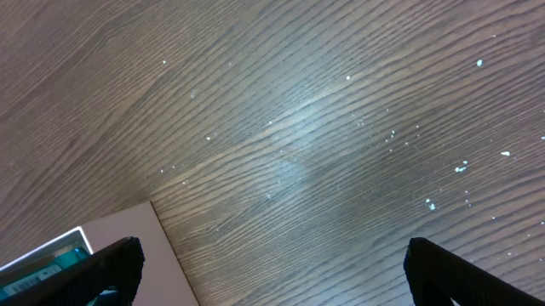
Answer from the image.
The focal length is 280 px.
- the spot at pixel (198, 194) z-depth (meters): 0.339
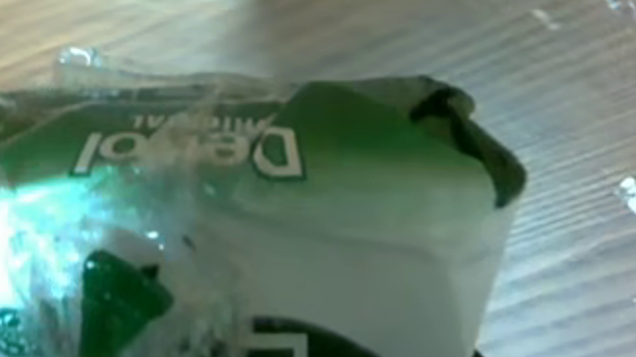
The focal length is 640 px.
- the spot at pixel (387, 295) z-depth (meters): 0.063
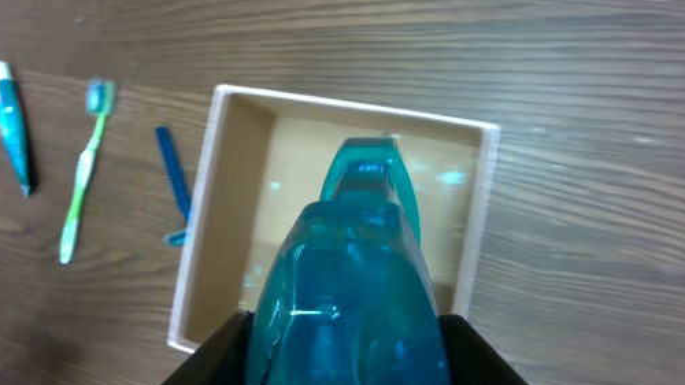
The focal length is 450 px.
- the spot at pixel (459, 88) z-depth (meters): 0.369
